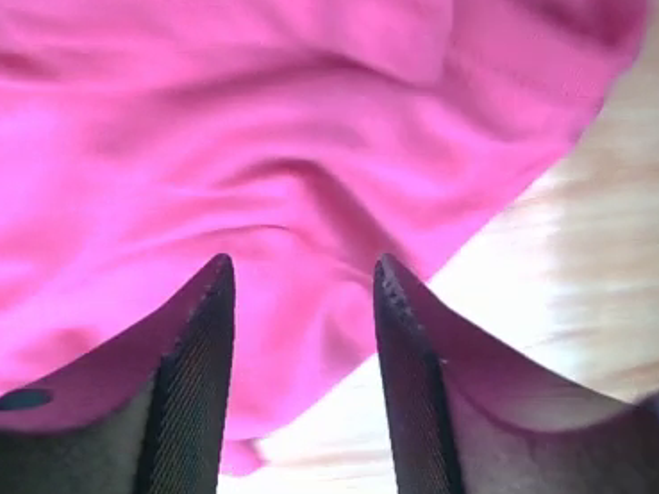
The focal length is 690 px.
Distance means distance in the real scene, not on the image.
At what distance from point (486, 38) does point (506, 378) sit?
0.452 feet

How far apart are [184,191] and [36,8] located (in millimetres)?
72

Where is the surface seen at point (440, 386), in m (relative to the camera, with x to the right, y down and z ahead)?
(0.013, 0.016, 0.081)

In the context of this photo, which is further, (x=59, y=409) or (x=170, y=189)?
(x=170, y=189)

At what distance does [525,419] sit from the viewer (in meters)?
0.067

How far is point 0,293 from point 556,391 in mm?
216

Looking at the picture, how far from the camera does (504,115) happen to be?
0.210 m

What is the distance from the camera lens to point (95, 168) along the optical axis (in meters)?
0.219

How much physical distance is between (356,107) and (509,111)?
4.7cm

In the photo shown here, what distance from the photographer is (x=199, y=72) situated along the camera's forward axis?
0.658ft

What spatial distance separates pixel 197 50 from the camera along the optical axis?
0.196 meters

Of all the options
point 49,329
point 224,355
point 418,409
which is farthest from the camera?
point 49,329

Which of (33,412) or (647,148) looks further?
(647,148)

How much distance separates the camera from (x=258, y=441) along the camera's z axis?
0.303 m

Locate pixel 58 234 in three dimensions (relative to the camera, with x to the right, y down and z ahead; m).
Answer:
(-0.092, -0.004, 0.232)

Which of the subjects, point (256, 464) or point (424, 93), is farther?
point (256, 464)

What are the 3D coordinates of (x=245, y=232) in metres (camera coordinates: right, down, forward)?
(-0.029, -0.005, 0.236)

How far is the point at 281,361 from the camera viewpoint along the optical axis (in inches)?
10.79

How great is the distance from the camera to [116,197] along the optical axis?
0.742 feet

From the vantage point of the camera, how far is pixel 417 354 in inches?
3.65

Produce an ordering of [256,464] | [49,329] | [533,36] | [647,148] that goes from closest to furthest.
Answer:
[533,36]
[647,148]
[49,329]
[256,464]

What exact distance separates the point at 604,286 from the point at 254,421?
0.146m

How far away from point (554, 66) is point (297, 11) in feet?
0.250
